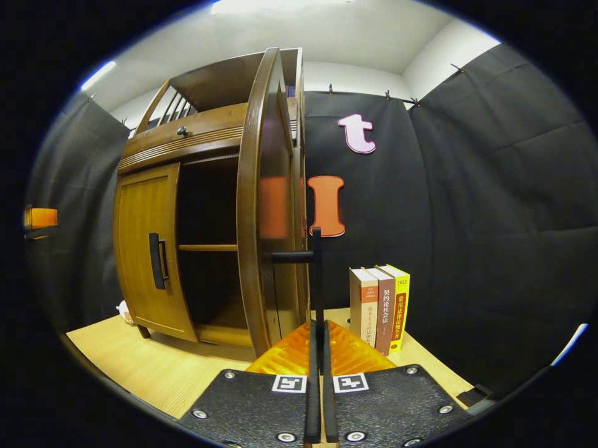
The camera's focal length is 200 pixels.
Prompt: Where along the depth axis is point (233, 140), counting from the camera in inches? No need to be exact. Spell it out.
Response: Fifteen inches.

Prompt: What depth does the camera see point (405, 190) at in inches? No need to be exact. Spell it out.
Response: Thirty-eight inches.

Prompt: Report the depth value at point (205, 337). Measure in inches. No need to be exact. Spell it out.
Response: Sixteen inches.

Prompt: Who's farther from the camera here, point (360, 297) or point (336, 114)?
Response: Point (336, 114).

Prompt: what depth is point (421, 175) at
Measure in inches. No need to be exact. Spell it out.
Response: Thirty-eight inches.

